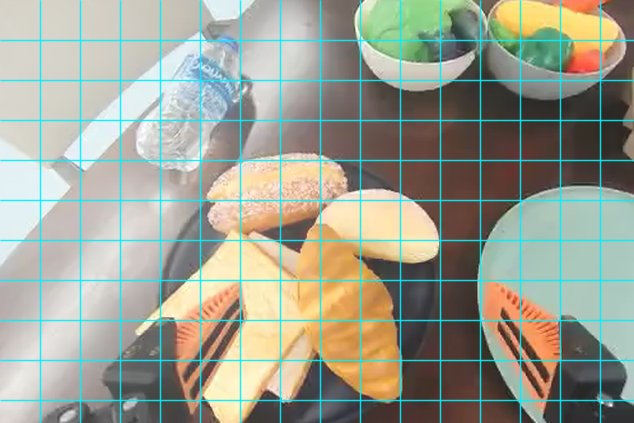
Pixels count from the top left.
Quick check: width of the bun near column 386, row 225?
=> 2.4 inches.
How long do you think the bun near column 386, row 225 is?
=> 4.2 inches.
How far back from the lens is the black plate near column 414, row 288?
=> 11.2 inches.
